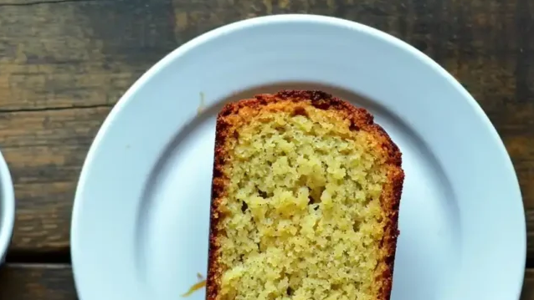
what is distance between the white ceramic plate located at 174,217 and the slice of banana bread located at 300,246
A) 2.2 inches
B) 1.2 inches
A
